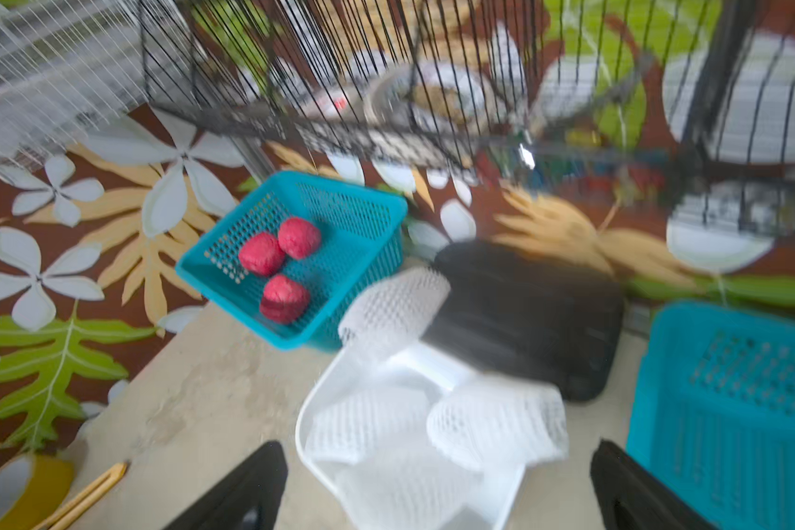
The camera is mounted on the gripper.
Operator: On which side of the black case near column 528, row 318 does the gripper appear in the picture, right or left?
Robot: Left
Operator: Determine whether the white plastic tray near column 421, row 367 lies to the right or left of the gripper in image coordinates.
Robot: Left
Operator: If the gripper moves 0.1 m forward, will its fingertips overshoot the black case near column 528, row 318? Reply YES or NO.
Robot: NO
